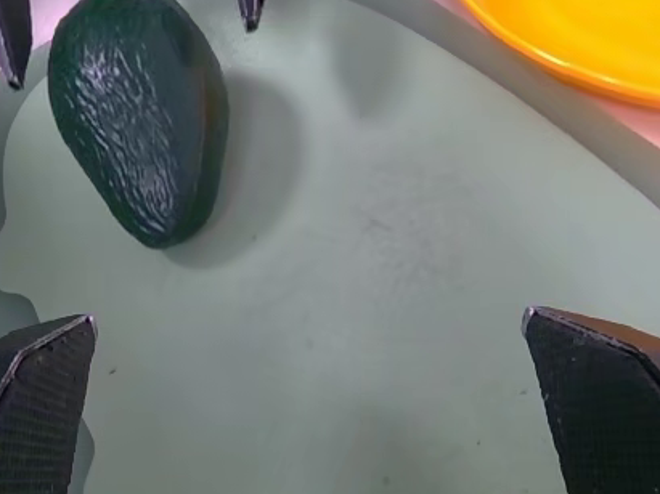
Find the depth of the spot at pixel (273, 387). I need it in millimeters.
176 mm
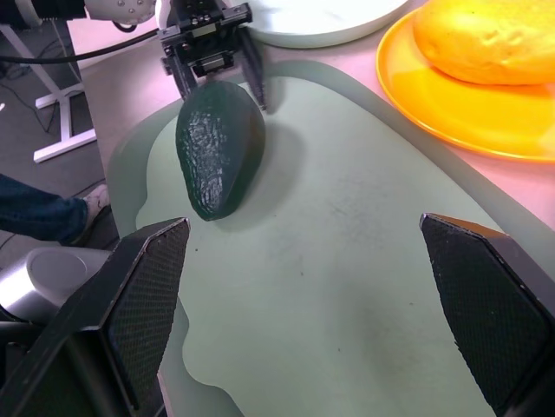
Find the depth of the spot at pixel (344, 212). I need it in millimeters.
210 mm
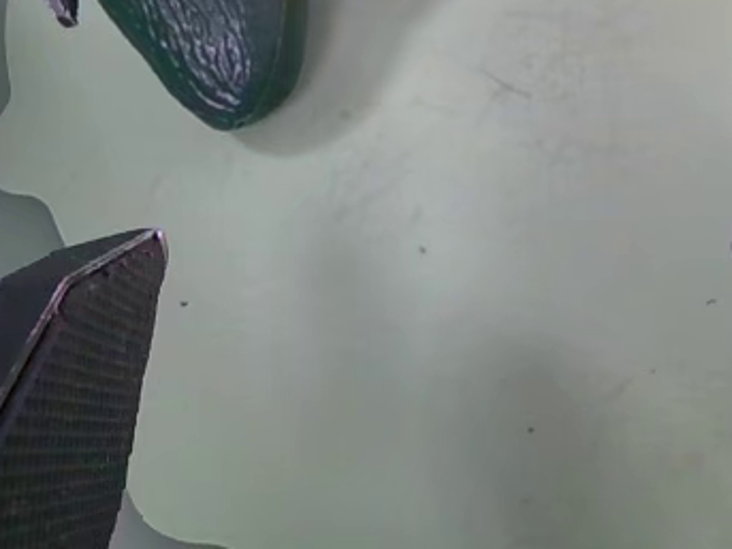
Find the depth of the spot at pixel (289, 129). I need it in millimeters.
203 mm
